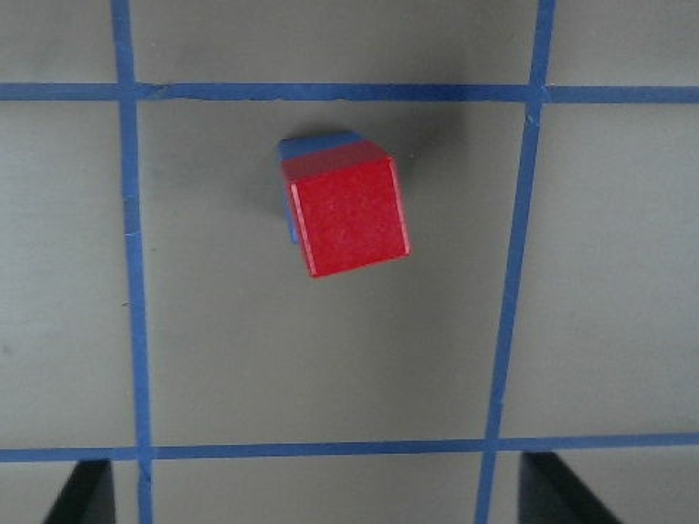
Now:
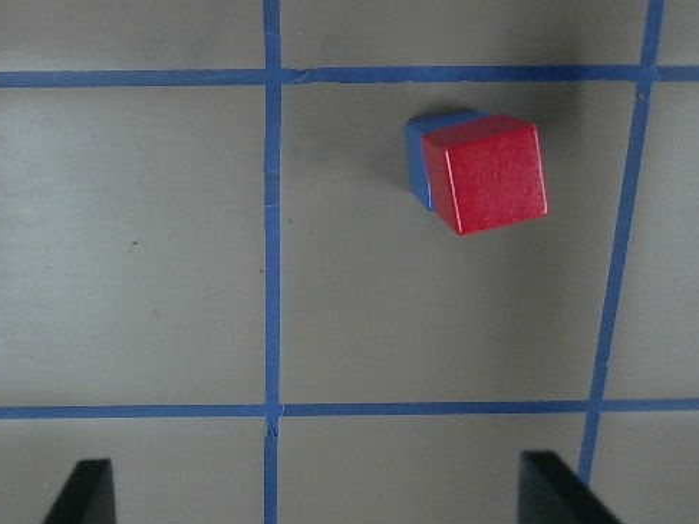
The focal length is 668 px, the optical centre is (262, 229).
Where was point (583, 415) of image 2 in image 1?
[479, 455]
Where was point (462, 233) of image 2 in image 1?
[317, 275]
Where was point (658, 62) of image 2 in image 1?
[548, 82]
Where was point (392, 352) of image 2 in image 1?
[271, 390]
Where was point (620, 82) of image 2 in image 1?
[508, 103]
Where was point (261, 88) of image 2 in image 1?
[114, 104]
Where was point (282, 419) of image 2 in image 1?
[155, 463]
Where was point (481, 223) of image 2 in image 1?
[336, 264]
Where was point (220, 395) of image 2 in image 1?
[84, 438]
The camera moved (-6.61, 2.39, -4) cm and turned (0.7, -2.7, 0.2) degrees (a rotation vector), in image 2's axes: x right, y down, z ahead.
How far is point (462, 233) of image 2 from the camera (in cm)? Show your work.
Match in image 1: (317, 275)
Lens distortion: small
Without the rotation = (317, 275) rotated by (-0.7, 2.7, -0.2) degrees = (349, 283)
Disparity in x = 349 - 462 = -113 px
Pixels from centre = 349 - 262 = 87 px
Depth = (focal length * move right - pixels from centre * move ahead) / disparity = (668 * (-6.61) - 87 * (-4)) / (-113) = (-4415.48 - (-348)) / (-113) = -4067.48 / (-113) = 36.0 cm
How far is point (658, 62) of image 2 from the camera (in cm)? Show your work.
Match in image 1: (548, 82)
Lens distortion: small
Without the rotation = (548, 82) rotated by (-0.7, 2.7, -0.2) degrees = (585, 86)
Disparity in x = 585 - 658 = -73 px
Pixels from centre = 585 - 262 = 323 px
Depth = (focal length * move right - pixels from centre * move ahead) / disparity = (668 * (-6.61) - 323 * (-4)) / (-73) = (-4415.48 - (-1292)) / (-73) = -3123.48 / (-73) = 42.8 cm
